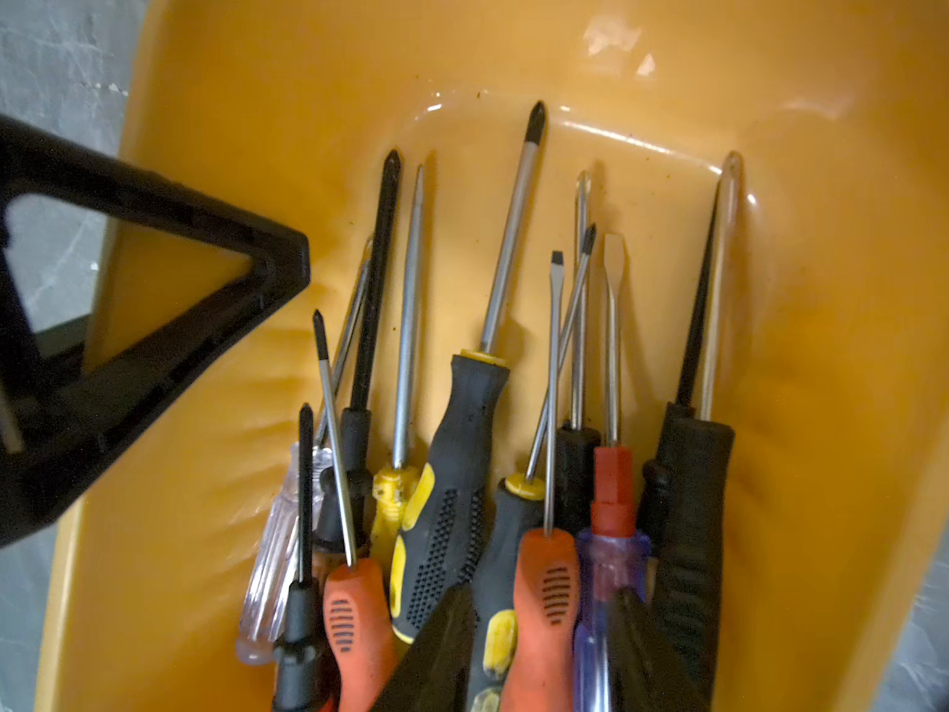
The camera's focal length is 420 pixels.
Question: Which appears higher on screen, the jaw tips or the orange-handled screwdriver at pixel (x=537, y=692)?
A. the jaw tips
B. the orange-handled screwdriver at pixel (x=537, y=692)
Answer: A

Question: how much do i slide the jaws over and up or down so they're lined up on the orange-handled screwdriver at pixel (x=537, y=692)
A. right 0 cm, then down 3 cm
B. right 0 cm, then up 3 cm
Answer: A

